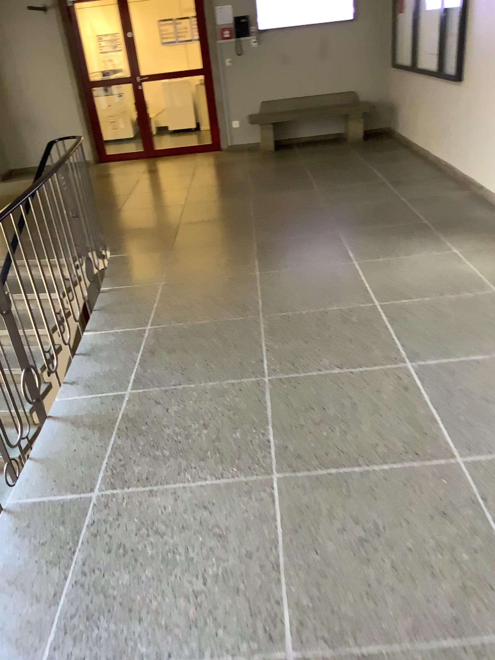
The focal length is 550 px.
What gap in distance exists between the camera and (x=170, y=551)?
5.94ft

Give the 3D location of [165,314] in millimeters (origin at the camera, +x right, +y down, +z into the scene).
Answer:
(-508, -52, 3418)

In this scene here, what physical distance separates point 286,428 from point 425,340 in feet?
3.13

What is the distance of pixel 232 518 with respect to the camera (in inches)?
75.0

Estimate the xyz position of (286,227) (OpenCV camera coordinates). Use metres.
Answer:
(0.34, -0.81, 4.64)

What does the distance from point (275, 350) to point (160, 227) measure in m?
2.52

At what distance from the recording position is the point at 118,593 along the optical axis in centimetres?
169

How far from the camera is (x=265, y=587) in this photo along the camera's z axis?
1.65 meters

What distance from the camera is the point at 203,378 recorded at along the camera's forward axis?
2729 millimetres

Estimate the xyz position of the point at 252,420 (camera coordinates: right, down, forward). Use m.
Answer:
(0.03, 0.43, 2.39)

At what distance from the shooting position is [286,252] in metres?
4.12

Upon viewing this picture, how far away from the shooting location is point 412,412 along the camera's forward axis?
7.56ft

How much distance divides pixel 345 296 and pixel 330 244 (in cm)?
91

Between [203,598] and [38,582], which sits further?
[38,582]

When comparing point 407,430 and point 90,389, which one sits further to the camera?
point 90,389

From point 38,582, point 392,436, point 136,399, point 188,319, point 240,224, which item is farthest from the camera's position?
point 240,224

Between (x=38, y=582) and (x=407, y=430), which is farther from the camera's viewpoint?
(x=407, y=430)

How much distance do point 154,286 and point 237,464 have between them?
196 centimetres

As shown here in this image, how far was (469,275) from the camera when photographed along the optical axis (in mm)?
3426

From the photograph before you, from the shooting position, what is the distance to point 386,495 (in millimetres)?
1919

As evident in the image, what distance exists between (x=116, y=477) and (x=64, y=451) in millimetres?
321

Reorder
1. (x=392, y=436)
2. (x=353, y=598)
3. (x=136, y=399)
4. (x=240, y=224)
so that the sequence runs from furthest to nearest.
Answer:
1. (x=240, y=224)
2. (x=136, y=399)
3. (x=392, y=436)
4. (x=353, y=598)

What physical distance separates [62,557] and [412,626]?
1.12 metres
